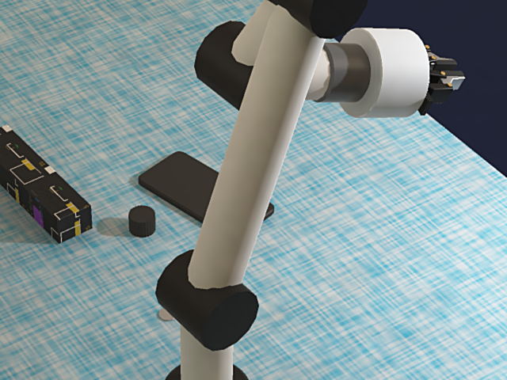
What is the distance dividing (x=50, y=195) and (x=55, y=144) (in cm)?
13.8

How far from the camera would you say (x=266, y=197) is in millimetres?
1344

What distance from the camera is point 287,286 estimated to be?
5.395 ft

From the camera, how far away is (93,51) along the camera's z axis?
196.9 centimetres

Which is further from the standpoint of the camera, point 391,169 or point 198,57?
point 391,169

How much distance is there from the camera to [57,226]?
1.671 meters

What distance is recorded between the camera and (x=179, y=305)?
1.389 m

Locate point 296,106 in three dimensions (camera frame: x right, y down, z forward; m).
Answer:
(0.036, -0.070, 1.304)

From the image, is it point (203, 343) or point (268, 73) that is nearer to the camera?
point (268, 73)

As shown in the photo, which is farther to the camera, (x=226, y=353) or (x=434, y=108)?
(x=434, y=108)

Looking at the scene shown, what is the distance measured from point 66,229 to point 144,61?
347mm

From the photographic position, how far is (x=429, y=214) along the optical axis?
5.709ft

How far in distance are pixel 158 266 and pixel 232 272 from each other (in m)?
0.305

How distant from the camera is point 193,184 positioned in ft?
5.768

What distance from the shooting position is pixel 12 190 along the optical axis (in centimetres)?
173.9

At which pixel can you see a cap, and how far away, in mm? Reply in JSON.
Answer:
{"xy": [142, 221], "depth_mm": 1688}

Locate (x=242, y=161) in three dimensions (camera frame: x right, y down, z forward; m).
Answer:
(-0.009, -0.025, 1.322)

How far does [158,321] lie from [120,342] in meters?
0.049
